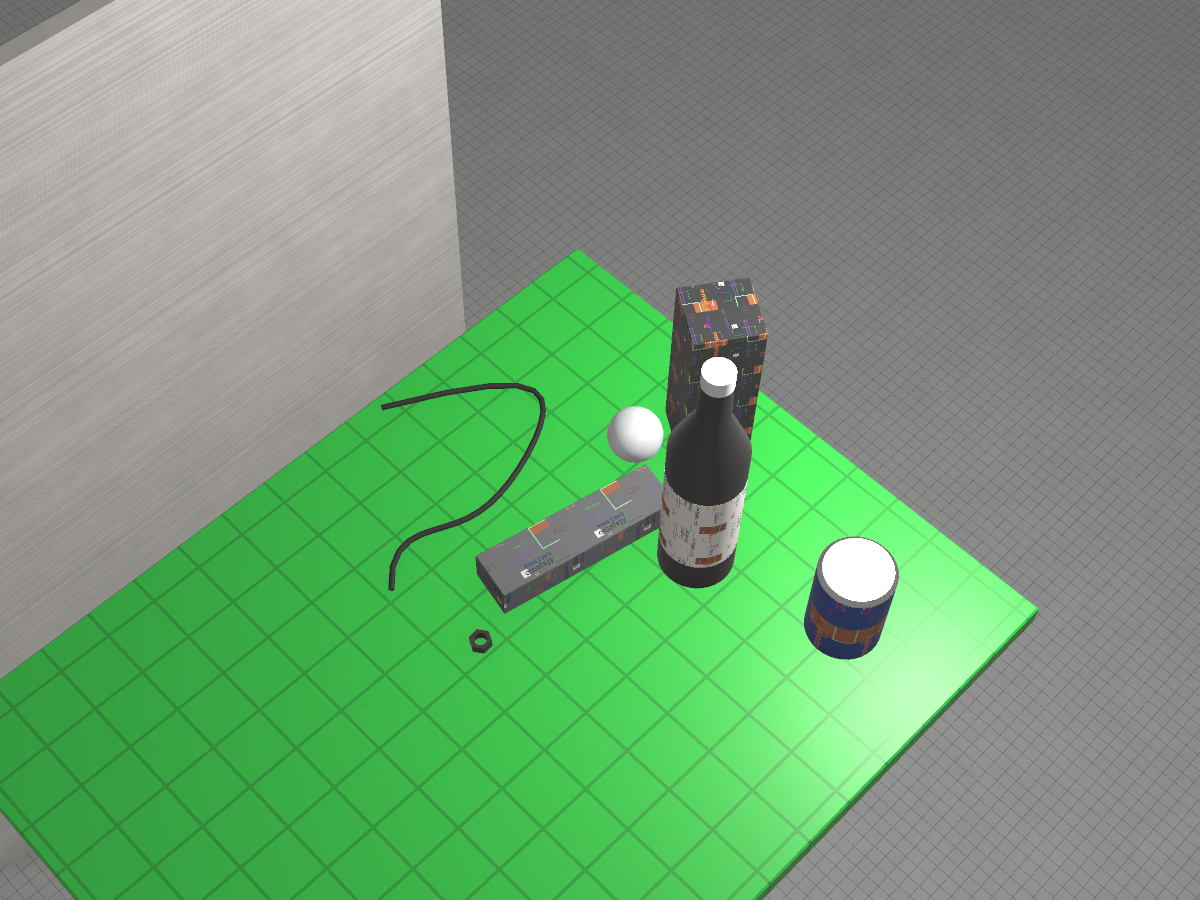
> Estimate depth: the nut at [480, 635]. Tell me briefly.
Around 1.61 meters.
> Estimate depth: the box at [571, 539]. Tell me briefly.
Around 1.64 meters.
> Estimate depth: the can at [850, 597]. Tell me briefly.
Around 1.52 meters.
